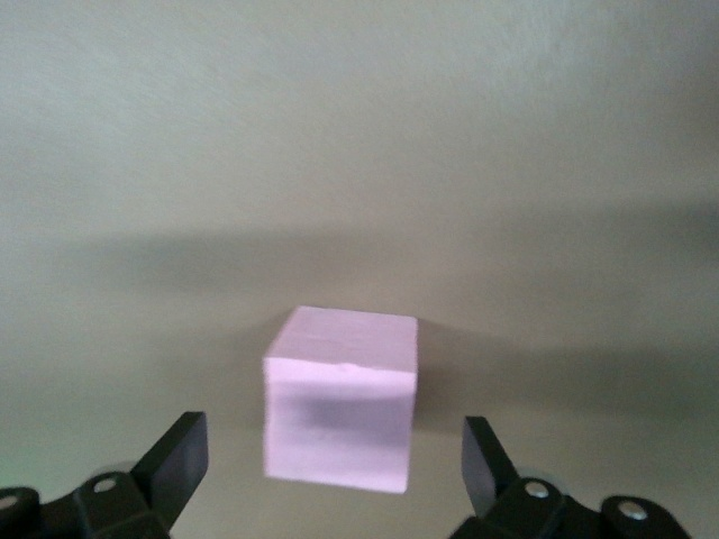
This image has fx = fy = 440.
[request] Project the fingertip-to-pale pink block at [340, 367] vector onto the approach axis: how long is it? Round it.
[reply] roughly 0.01 m
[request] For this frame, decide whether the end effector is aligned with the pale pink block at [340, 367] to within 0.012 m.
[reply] no
